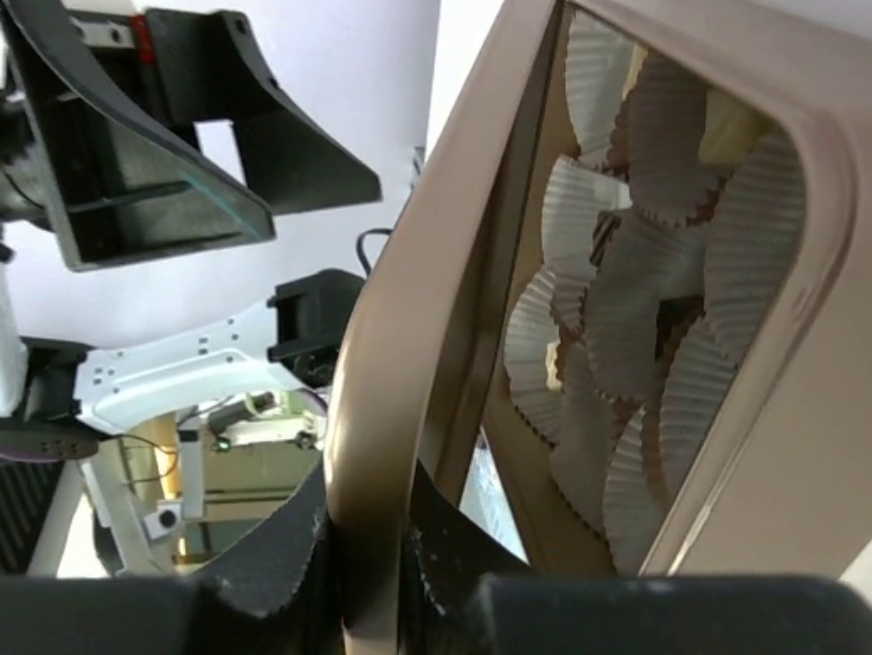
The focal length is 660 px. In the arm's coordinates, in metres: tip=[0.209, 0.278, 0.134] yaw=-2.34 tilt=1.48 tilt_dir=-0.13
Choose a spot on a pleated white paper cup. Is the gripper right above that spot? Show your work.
Pleated white paper cup: at (532, 330)
Going straight down, the gripper lands at: (758, 450)
Offset right in the picture ≈ -0.170 m
Offset up in the picture ≈ 0.051 m
Picture right, in the arm's axes = (cos(yaw), sin(yaw)) = (cos(-2.34), sin(-2.34)) = (-0.696, -0.718)
Picture up, in the arm's axes = (-sin(yaw), cos(yaw)) = (0.718, -0.696)
Move = offset right × picture right + offset up × picture up = -0.170 × (-0.696, -0.718) + 0.051 × (0.718, -0.696) = (0.155, 0.087) m
New position = tip + move = (0.209, 0.278) + (0.155, 0.087) = (0.364, 0.365) m
Distance to move = √(0.155² + 0.087²) = 0.178 m
Lined up (within 0.02 m)? 0.178 ≥ 0.02, so no
